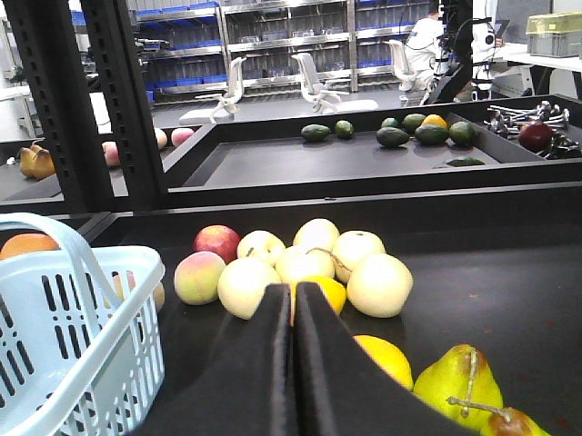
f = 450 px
The basket located at (82, 362) sits on which side of the fingers, left or right? left
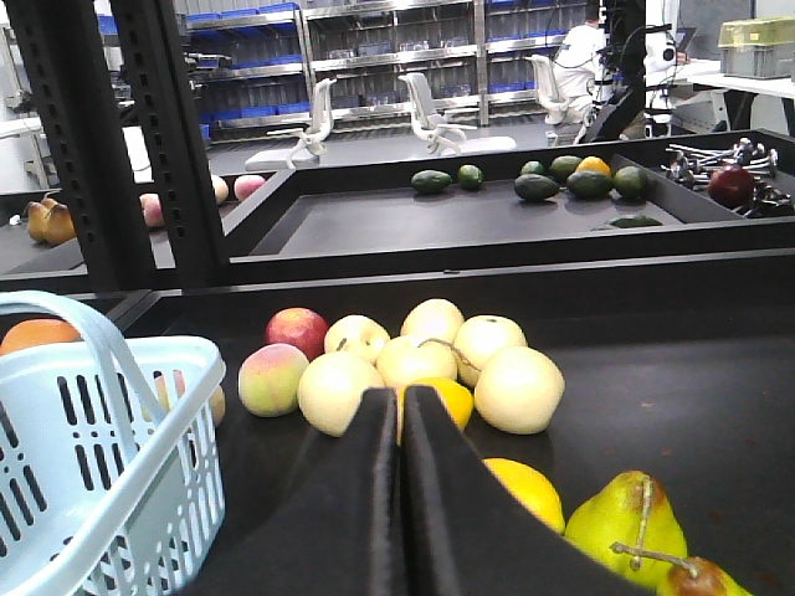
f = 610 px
The basket located at (112, 496) sits on which side of the fingers, left or right? left
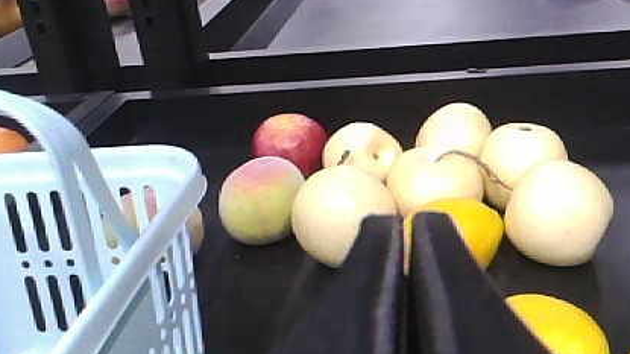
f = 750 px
The basket located at (61, 351) sits on which side of the fingers, left or right? left
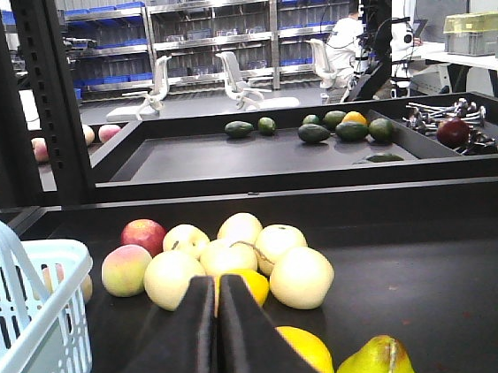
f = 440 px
The basket located at (11, 353) sits on which side of the fingers, left or right? left
